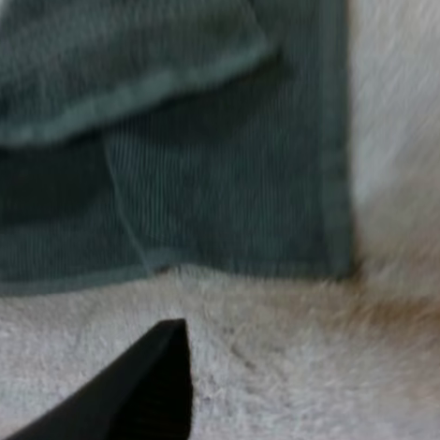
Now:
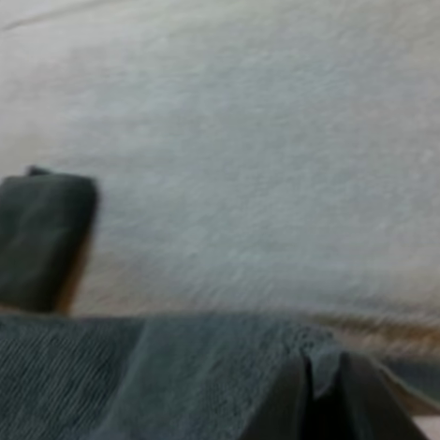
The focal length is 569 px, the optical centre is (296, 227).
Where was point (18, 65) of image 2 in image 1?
out of view
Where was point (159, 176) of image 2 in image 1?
out of view
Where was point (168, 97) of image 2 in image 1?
out of view
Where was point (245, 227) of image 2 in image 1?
out of view
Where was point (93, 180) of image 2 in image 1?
out of view
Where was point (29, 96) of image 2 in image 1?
out of view
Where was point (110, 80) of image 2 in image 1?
out of view
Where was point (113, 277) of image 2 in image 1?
out of view
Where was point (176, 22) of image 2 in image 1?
out of view
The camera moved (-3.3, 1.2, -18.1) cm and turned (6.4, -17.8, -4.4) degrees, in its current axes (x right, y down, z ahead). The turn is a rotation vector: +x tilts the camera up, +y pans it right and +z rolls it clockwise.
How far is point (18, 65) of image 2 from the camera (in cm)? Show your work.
In image 1: out of view, so can't triangulate
Estimated depth: about 70.4 cm
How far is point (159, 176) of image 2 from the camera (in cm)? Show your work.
In image 1: out of view, so can't triangulate
Estimated depth: about 56.1 cm
